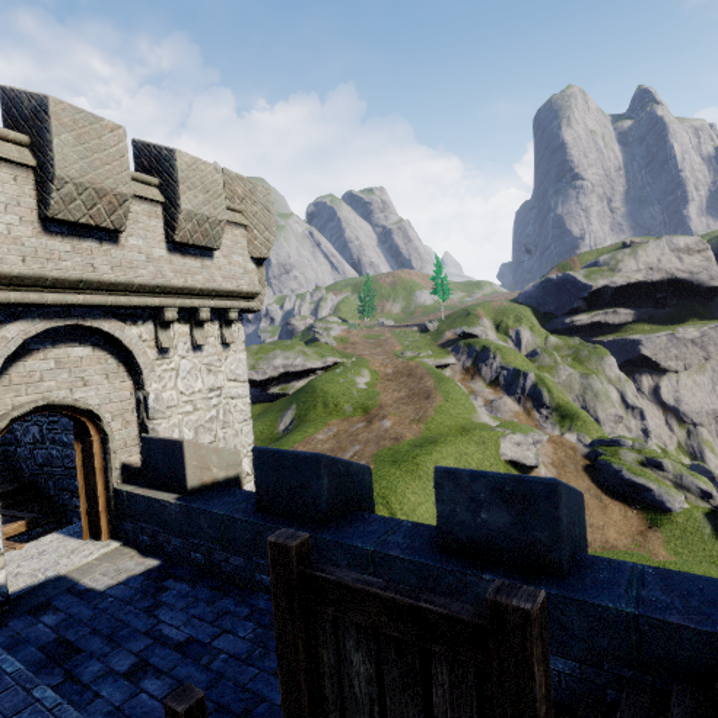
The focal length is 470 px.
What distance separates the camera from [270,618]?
6.23m

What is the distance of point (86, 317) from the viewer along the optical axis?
27.0 ft

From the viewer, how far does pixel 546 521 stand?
15.5 ft

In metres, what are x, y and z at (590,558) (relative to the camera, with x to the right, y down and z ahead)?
(2.44, 2.10, 5.04)

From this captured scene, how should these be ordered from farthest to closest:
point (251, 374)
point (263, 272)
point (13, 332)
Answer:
point (251, 374) → point (263, 272) → point (13, 332)

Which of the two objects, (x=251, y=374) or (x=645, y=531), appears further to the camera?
(x=251, y=374)

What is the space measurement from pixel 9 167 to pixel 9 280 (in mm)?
1698

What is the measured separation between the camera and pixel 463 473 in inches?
203

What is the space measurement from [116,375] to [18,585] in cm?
373

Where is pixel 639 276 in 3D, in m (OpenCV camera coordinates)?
(39.29, -11.63, 65.51)

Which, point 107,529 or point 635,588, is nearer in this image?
point 635,588

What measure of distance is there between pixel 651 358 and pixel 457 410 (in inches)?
1450

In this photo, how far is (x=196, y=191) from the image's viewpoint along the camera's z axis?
953 centimetres

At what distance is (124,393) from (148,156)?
4.84 m

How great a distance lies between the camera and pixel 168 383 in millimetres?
9979

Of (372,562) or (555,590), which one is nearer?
(555,590)

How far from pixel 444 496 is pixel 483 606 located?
3.67 feet

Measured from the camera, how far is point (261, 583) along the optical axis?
6776mm

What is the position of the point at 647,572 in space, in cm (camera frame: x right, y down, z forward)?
(283, 209, 469)

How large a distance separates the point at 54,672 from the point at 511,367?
175ft

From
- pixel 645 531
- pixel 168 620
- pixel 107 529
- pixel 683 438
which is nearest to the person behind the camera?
pixel 168 620

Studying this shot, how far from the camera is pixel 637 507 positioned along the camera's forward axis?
35.8 metres

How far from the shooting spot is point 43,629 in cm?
632
